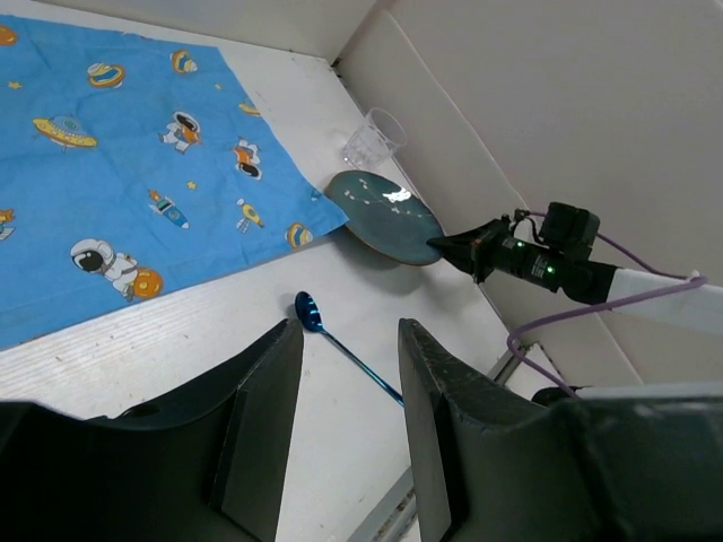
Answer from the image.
- Which is the more faraway one, point (250,159) or point (76,190)? Tell me briefly.
- Point (250,159) is deeper.
- What distance is point (437,445) from the camera at? Tell me briefly.
- Its depth is about 2.7in.
- How long would a straight line from point (250,159) to point (102,291) be? Tell me briefly.
- Roughly 11.4in in a straight line.
- Guess how far point (653,25) is from the lens. Tell me briefly.
- Depth: 25.6in.
- Say whether point (102,291) sits closer to the lens than point (497,245) does. True or false?
- True
- Compute the depth of point (667,162) in camera coordinates. Tell me briefly.
- Roughly 26.9in from the viewpoint.
